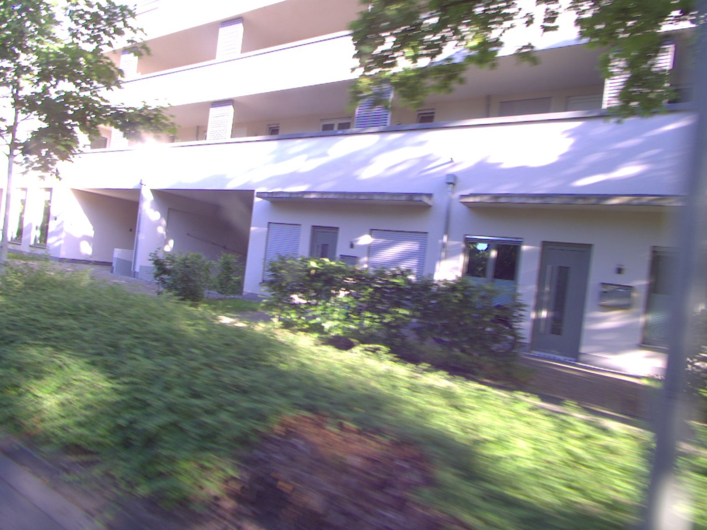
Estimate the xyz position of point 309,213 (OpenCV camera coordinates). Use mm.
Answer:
(-1350, -1500, 13401)

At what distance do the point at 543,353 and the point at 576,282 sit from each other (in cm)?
168

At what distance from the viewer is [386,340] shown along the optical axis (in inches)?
307

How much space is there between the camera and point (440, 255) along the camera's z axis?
1118 centimetres

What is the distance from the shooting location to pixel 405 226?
1176 centimetres

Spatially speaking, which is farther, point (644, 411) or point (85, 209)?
point (85, 209)

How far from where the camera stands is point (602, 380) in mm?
7684

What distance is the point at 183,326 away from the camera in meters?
4.44

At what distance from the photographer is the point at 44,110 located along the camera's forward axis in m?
6.82

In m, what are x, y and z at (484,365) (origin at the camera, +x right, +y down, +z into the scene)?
(2.34, 1.73, 7.84)

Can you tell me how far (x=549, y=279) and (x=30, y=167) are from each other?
10581 mm

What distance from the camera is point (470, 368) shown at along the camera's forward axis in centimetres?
710

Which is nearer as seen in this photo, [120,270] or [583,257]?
[583,257]

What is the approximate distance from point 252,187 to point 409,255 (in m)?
6.20

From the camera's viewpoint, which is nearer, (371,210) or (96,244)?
(371,210)

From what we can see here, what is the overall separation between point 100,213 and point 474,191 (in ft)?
65.3

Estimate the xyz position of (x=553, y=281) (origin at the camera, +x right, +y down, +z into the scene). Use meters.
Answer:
(4.49, 0.35, 9.92)

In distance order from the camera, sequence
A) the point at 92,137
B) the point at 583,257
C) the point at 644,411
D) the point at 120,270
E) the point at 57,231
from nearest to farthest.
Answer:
1. the point at 644,411
2. the point at 92,137
3. the point at 583,257
4. the point at 120,270
5. the point at 57,231

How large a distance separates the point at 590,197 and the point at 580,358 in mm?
3354

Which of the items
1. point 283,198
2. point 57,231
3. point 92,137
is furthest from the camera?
point 57,231

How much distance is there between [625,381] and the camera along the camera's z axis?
7.89 meters

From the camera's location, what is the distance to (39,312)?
4.77 meters

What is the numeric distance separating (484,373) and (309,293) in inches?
140
